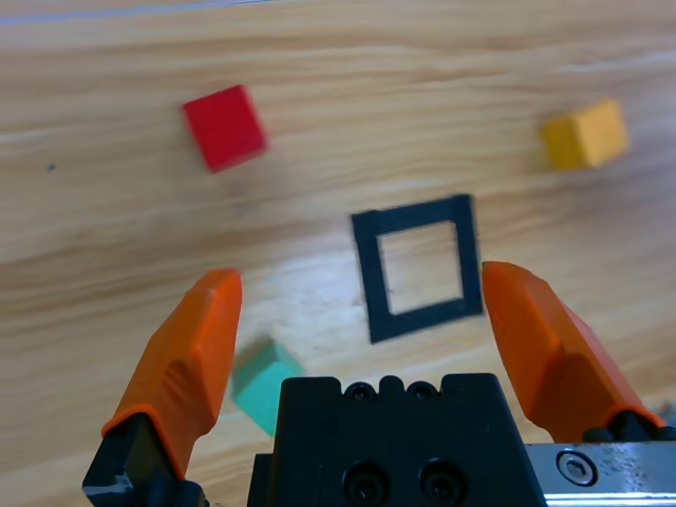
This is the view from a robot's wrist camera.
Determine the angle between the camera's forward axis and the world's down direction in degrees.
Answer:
14
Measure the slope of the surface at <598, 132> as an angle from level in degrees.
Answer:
0
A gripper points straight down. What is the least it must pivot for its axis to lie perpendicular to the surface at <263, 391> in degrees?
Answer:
3
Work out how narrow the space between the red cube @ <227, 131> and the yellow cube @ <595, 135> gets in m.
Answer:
0.221
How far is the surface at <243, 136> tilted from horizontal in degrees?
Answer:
0
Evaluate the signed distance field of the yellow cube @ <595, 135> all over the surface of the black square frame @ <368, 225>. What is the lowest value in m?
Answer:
0.073
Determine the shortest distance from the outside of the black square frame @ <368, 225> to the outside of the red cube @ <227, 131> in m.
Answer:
0.083
